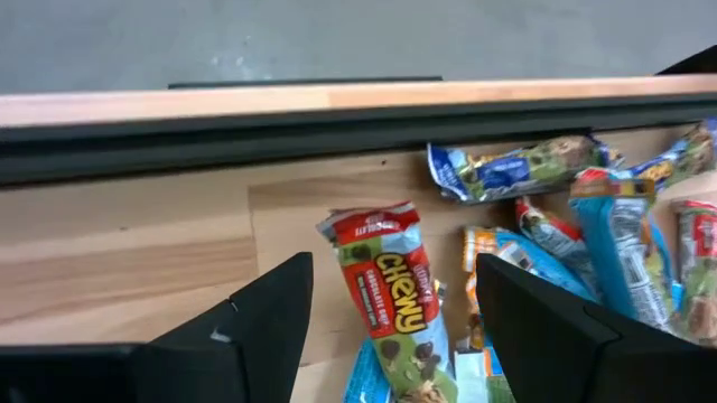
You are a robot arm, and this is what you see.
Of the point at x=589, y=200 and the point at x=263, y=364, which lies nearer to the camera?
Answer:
The point at x=263, y=364
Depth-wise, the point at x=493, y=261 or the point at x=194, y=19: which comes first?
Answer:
The point at x=493, y=261
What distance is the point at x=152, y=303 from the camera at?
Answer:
15.1 cm
